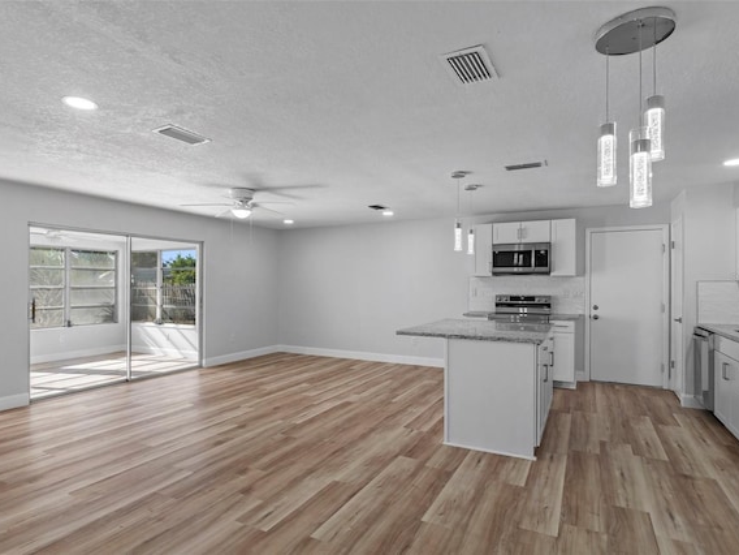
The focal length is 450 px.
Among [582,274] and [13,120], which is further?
[582,274]

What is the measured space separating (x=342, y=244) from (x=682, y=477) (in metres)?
5.96

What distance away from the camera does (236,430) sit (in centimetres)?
401

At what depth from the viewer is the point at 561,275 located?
6.07 meters

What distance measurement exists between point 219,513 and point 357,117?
254 cm

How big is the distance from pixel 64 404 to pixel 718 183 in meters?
7.40

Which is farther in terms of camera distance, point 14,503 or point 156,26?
point 14,503

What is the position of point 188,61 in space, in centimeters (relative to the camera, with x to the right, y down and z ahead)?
(-87, -103, 212)

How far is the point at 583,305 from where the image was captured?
6228mm

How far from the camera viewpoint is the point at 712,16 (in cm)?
176

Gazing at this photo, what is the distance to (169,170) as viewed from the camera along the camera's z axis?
4.13 metres

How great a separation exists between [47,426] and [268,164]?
3.19 m

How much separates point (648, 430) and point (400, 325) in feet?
13.3

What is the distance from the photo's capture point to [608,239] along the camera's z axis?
6141 mm

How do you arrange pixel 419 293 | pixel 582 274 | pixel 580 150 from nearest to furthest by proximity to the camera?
pixel 580 150
pixel 582 274
pixel 419 293

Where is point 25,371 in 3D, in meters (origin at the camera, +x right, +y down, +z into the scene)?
(-3.78, 1.03, 4.80)

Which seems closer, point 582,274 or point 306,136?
point 306,136

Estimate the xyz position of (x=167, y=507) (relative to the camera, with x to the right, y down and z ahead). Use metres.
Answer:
(-1.21, 1.37, 2.64)

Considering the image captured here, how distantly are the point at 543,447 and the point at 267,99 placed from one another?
131 inches

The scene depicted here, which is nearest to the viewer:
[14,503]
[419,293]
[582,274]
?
[14,503]

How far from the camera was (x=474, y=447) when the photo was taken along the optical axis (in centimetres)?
363

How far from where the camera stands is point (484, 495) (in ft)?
9.32

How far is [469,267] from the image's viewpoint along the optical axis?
6.91 meters
